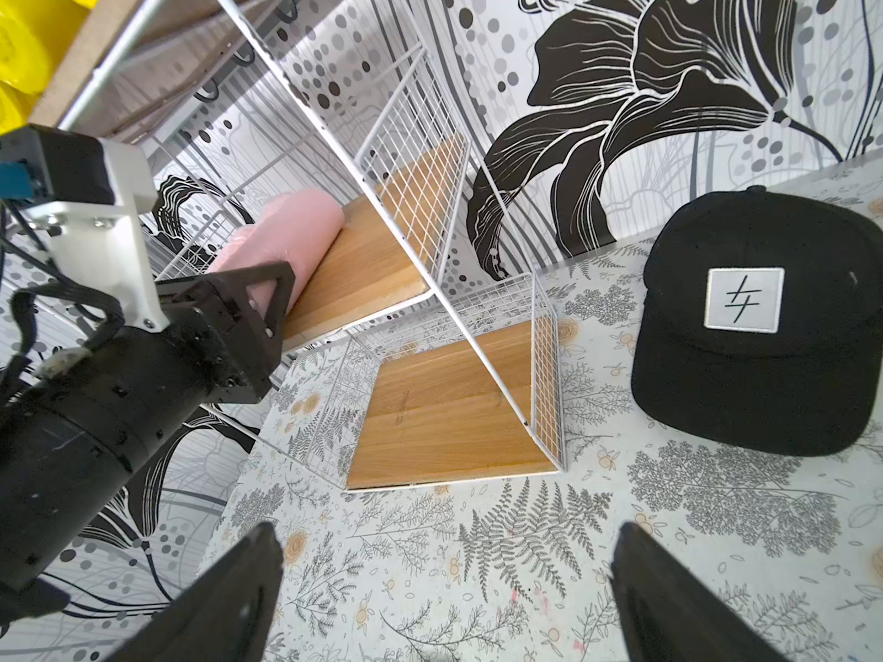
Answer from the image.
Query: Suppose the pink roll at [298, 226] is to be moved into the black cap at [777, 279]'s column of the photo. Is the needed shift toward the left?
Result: no
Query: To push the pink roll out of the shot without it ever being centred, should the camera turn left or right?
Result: right
